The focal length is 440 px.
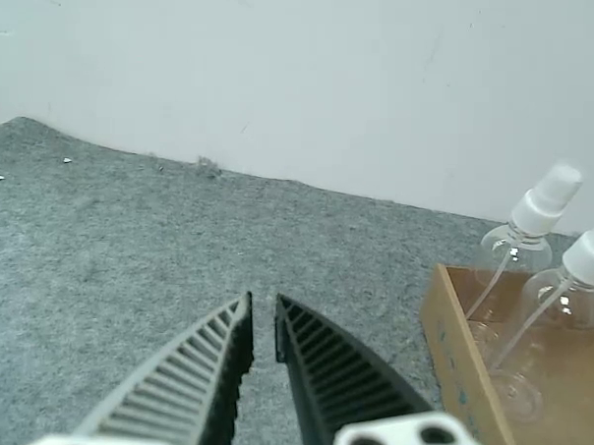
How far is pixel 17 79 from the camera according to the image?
0.513 meters

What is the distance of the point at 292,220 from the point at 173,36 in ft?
0.718

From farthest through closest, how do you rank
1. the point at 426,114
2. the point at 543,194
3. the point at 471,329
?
the point at 426,114 > the point at 471,329 > the point at 543,194

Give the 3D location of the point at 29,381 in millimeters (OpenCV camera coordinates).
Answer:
(-159, 95, 263)

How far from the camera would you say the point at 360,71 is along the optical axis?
1.408 ft

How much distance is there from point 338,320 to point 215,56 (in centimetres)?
29.2

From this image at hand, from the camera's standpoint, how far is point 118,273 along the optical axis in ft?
1.152

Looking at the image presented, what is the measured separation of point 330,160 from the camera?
1.589ft

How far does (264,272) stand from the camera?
367 mm

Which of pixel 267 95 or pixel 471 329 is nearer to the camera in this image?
pixel 471 329

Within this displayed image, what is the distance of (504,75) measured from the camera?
405mm

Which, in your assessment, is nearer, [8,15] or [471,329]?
[471,329]

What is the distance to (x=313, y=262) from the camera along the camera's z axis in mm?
384

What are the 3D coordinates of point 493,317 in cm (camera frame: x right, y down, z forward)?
(14.9, 7.3, 33.6)

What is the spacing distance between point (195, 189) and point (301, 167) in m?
0.119

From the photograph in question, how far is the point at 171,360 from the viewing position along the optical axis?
0.096 metres

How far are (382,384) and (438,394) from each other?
0.219m

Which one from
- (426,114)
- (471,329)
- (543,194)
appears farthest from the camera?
(426,114)

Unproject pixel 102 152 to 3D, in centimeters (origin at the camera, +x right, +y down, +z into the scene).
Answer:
(-22.6, -8.1, 52.1)

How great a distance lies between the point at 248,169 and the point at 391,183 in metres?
0.163

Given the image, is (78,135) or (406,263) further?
(78,135)

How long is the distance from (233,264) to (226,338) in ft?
0.883

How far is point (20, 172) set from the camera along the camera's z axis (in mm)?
465
